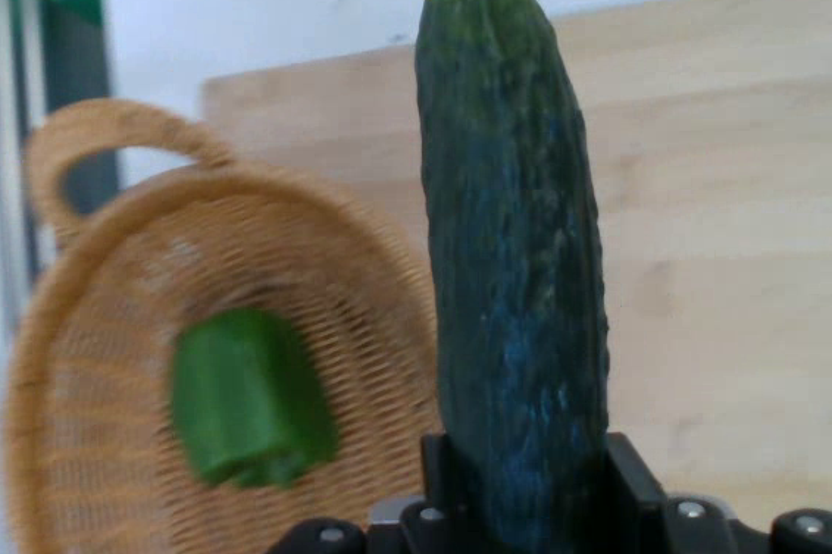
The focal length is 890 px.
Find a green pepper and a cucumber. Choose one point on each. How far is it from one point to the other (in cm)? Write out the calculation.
Green pepper: at (249, 396), depth ≈ 39.5 cm
Cucumber: at (516, 274), depth ≈ 15.2 cm
Difference in the image plane ≈ 8.6 cm
Depth difference = 39.5 - 15.2 = 24.3 cm
Straight-line distance = √(difference in the image plane² + depth difference²) = √(8.6² + 24.3²) = 25.8 cm
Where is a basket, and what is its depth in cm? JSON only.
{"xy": [84, 462], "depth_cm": 48.8}
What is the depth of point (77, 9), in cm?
61.7
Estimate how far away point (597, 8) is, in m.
0.406
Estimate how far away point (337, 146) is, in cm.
46.2
